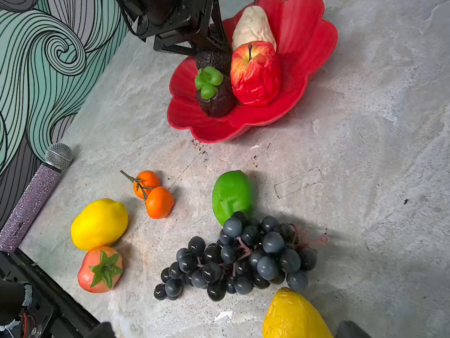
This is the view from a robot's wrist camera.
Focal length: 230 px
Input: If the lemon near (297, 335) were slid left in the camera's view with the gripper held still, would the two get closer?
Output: yes
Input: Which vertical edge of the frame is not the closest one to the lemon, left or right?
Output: left
